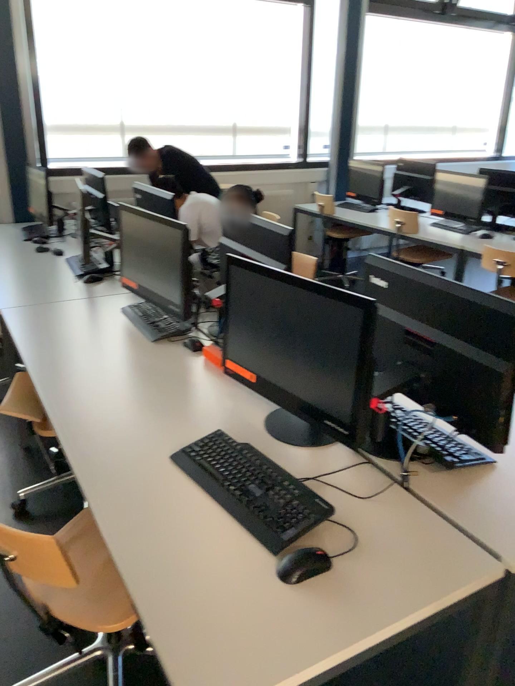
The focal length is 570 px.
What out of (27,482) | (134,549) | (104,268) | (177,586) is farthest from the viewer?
(104,268)

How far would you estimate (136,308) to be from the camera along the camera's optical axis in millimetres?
2643

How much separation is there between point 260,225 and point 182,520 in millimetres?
1381

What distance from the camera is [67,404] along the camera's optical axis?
5.81 feet

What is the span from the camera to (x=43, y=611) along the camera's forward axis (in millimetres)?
1545

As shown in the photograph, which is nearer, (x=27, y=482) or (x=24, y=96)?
(x=27, y=482)

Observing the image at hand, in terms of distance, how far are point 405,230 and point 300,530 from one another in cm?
383

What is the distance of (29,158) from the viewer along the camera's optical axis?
4473 mm

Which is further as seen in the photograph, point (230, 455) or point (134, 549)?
point (230, 455)

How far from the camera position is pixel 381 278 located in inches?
66.9

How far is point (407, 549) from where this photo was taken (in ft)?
4.01

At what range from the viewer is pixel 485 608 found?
1238mm

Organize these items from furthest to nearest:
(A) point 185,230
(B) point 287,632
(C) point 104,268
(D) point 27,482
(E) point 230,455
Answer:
(C) point 104,268 > (D) point 27,482 > (A) point 185,230 > (E) point 230,455 > (B) point 287,632

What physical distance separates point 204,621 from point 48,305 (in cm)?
198

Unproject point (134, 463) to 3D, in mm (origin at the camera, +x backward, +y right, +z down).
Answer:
(-1500, -322, 337)

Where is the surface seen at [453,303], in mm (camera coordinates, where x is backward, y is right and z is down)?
(-1481, 511, -85)

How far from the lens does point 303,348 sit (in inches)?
59.8

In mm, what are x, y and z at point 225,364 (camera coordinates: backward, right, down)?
(-2018, -110, 103)

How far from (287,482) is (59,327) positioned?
1423mm

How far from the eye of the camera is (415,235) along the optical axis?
454 centimetres

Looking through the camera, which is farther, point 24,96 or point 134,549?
point 24,96

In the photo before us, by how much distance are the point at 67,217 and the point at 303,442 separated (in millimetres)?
3053

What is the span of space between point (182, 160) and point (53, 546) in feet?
12.3
